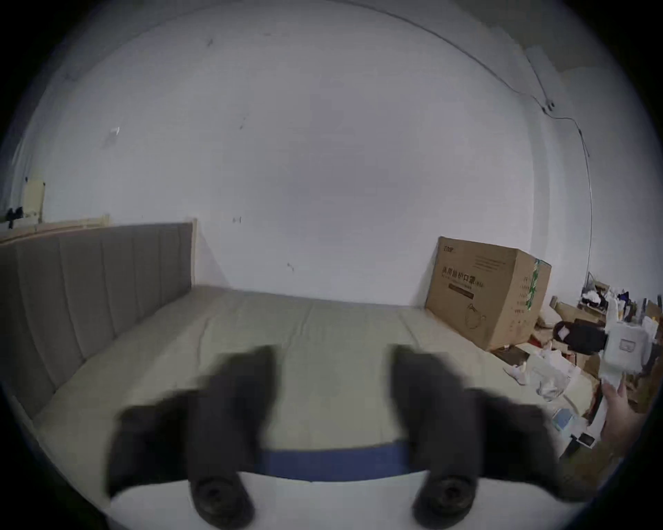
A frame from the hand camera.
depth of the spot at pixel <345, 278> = 113.5 cm
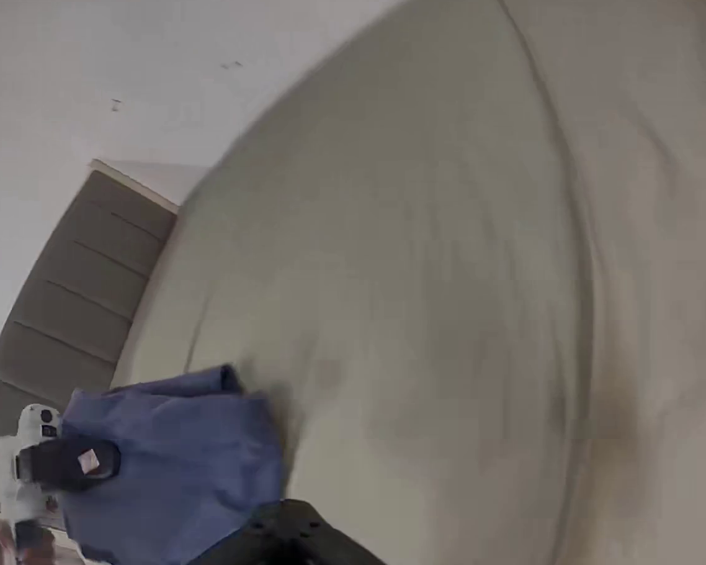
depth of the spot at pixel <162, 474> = 24.1 cm
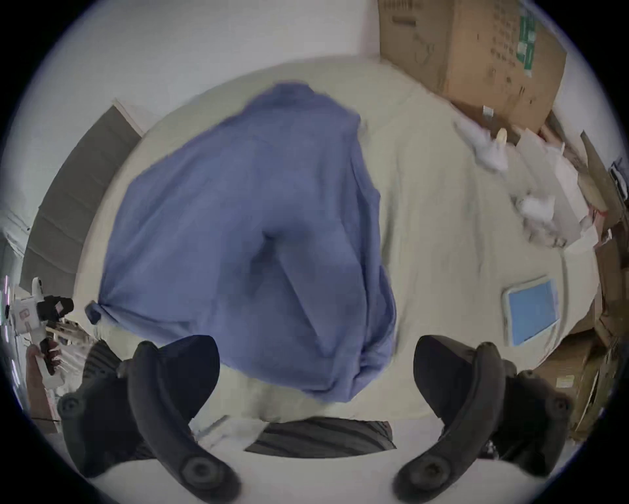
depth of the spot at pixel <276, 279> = 20.5 cm
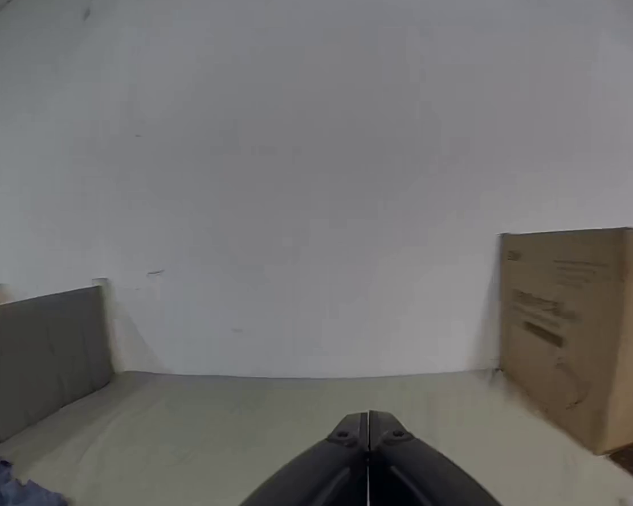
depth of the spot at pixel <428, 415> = 73.0 cm
